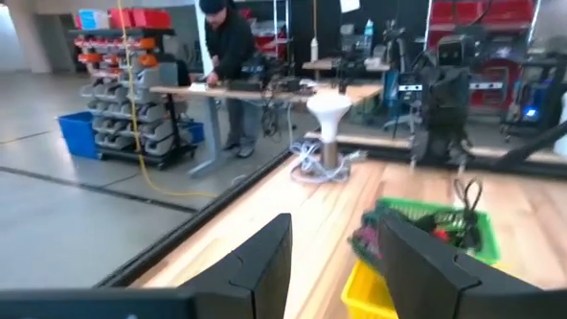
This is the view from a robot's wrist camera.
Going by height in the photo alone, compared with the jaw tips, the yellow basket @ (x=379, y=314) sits lower.
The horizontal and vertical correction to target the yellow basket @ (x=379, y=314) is 0.05 m right and 0.16 m down.
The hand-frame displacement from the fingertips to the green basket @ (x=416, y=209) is 0.15 m right, 0.15 m down and 0.33 m forward.
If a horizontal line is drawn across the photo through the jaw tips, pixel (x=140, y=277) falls below it.
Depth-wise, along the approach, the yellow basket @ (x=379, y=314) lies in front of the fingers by 0.12 m.
